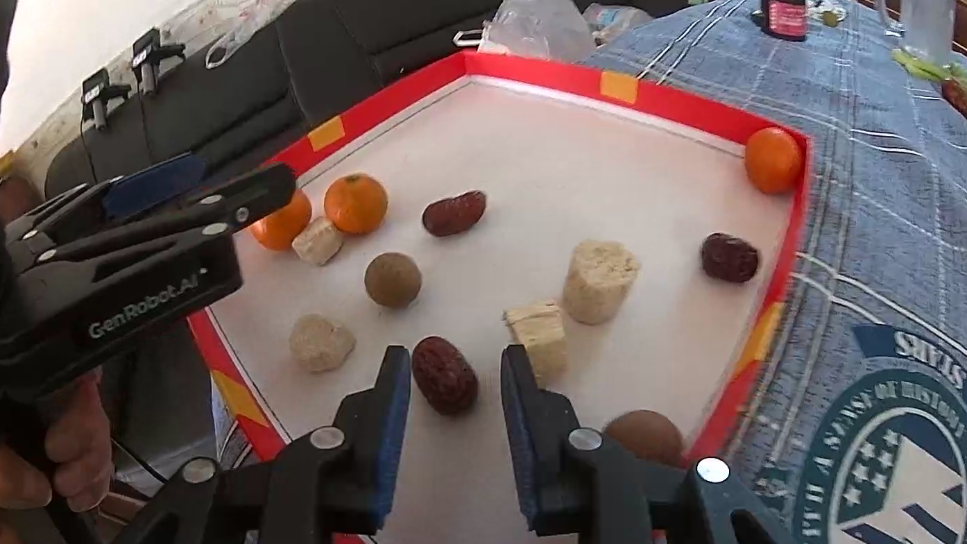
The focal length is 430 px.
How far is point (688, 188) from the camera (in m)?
0.190
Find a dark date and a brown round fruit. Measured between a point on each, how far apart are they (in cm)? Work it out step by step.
Dark date: pixel (728, 259), depth ≈ 14.2 cm
Brown round fruit: pixel (393, 278), depth ≈ 16.4 cm
Offset in the image plane ≈ 13.1 cm
Depth offset = 16.4 - 14.2 = 2.2 cm
Total distance = sqrt(offset in the image plane^2 + depth offset^2) = sqrt(13.1^2 + 2.2^2) = 13.3 cm
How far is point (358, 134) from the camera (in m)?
0.281
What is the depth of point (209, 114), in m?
0.854
